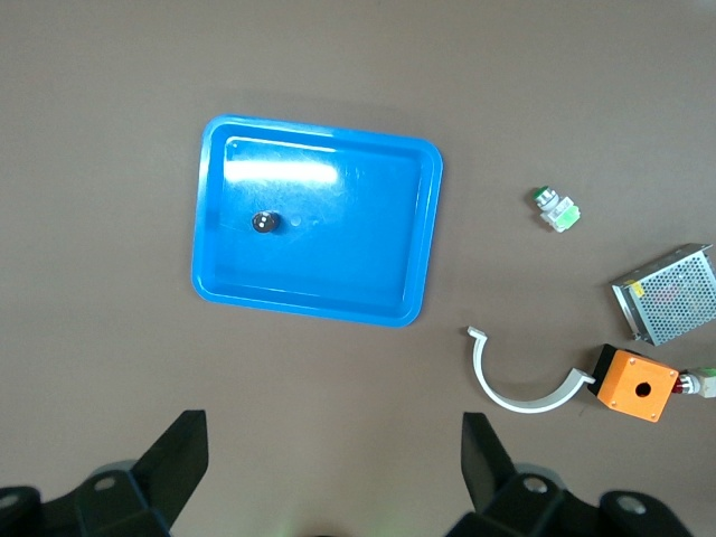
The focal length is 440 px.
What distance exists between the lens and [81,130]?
0.623 m

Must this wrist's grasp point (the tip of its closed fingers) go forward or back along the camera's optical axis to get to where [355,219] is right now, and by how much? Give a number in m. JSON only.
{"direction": "forward", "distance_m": 0.465}

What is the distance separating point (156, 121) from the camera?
2.030 feet

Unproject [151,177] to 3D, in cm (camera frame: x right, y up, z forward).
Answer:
(-30.7, 14.0, 63.1)

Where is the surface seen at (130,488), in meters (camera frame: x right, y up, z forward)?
(-0.056, -0.052, 0.103)

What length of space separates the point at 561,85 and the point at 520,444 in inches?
20.92

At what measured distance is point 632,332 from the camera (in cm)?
63.9

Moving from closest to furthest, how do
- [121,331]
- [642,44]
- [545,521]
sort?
[545,521] < [642,44] < [121,331]

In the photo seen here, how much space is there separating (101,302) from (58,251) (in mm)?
99

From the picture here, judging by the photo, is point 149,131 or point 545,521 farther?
point 149,131

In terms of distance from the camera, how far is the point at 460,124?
60.6 centimetres

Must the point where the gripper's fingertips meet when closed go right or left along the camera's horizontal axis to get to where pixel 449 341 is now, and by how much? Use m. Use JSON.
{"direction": "right", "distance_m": 0.142}

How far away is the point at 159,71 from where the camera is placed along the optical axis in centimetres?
60.9

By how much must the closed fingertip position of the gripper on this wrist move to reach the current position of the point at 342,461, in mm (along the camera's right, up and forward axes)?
(-19, -235, 519)

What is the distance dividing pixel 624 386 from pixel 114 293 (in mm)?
747

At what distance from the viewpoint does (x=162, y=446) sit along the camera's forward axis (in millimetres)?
123

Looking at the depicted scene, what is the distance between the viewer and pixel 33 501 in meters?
0.098

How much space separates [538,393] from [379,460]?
0.876 ft

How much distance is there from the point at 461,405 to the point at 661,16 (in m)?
0.607

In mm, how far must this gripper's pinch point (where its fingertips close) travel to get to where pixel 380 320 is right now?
458

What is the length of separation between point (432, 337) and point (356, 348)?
0.116 metres

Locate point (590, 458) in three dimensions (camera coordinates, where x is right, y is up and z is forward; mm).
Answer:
(355, -287, 668)

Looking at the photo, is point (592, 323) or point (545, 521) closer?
point (545, 521)

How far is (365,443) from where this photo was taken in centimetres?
67.8

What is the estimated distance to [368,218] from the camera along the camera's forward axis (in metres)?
0.628

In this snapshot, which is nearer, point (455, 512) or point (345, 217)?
point (345, 217)

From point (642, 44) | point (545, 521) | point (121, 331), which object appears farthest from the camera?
point (121, 331)
